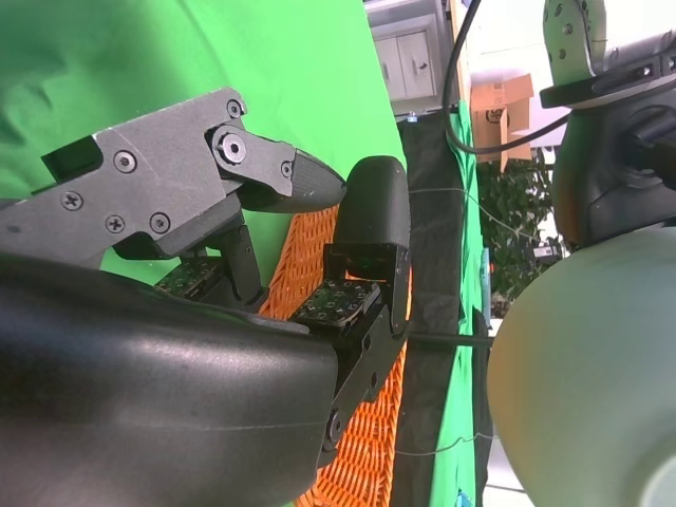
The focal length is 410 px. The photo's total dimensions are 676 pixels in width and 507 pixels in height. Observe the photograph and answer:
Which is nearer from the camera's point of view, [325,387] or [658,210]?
[325,387]

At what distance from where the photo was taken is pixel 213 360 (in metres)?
0.077

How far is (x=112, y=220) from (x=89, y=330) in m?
0.032

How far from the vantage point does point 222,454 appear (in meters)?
0.077

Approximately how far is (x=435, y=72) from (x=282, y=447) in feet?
7.490

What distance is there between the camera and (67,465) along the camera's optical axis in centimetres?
6.1

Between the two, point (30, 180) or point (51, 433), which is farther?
point (30, 180)

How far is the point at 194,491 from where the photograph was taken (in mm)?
74

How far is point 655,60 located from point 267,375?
27.4 cm

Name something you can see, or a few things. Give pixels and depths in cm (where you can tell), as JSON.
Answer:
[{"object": "plant", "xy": [523, 211], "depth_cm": 434.7}, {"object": "green cloth", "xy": [265, 63], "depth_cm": 35.4}, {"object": "white cabinet", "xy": [412, 58], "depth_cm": 208.0}, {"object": "pale green bowl", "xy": [581, 360]}, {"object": "cardboard box", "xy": [496, 106], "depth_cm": 218.4}, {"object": "orange basket", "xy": [370, 445], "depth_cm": 38.0}]

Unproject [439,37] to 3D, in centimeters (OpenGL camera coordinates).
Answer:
(47.1, 104.8, -198.6)

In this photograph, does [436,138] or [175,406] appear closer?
[175,406]

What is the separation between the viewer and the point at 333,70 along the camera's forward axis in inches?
19.74

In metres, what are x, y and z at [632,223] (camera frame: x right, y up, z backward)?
(0.185, 0.019, -0.260)

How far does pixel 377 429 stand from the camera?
0.389 metres

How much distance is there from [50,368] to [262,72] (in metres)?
0.335

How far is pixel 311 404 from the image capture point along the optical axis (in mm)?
95

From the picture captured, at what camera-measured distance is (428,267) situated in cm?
101.0
